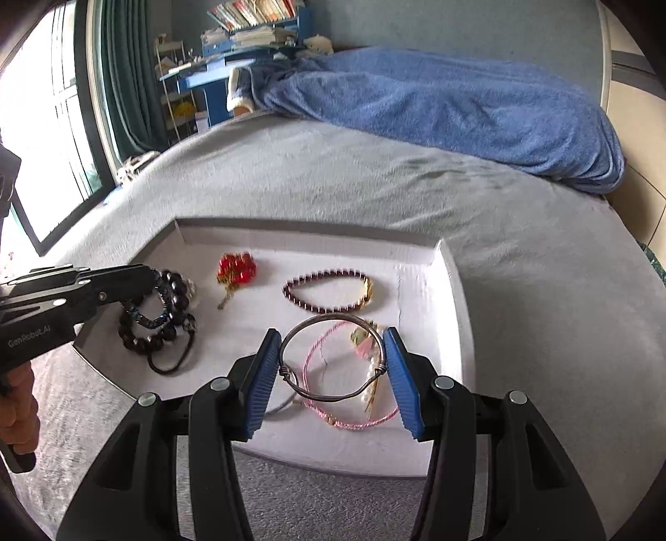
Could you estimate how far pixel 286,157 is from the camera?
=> 18.5 in.
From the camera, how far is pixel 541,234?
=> 11.5 in.
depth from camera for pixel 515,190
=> 15.8 in.
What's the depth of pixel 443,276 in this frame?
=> 7.8 in.
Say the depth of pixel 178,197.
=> 14.8 in.
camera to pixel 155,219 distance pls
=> 12.8 in.
